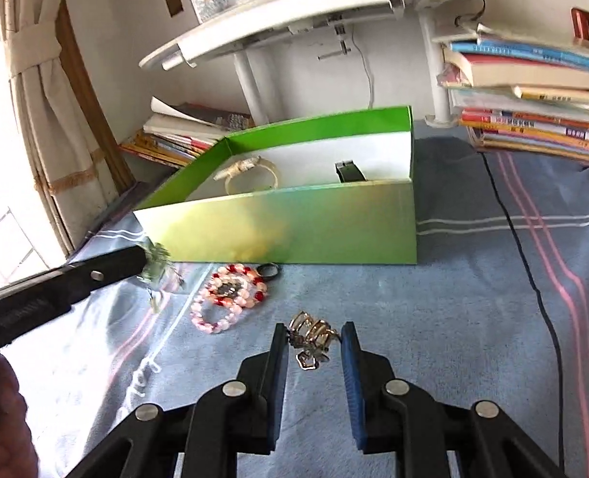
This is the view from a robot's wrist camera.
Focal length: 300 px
| nearer the camera, the surface at (140, 181) or the surface at (538, 207) | surface at (538, 207) |
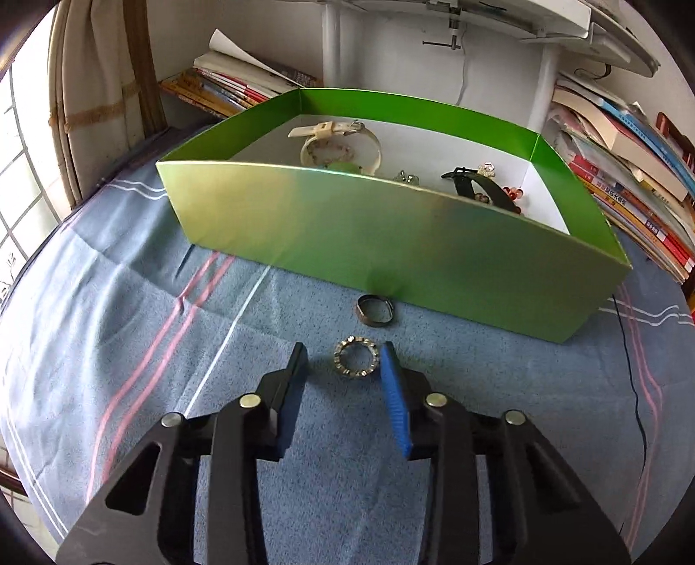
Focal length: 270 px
| nearer the camera, the surface at (226, 146) or the surface at (334, 261) | surface at (334, 261) |
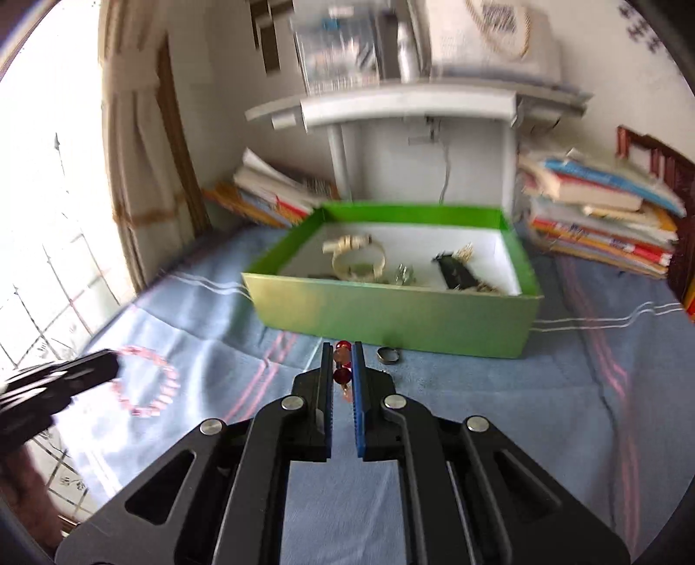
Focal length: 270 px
| nearer the camera, the surface at (129, 312) or the surface at (203, 395) | surface at (203, 395) |
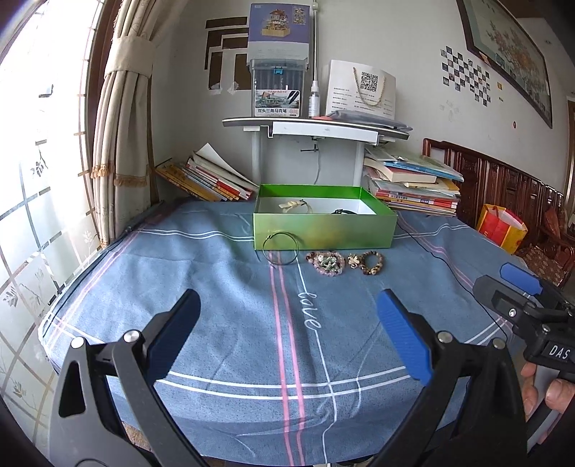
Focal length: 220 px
| nearer the camera, the surface at (173, 168) or the surface at (247, 278) | surface at (247, 278) |
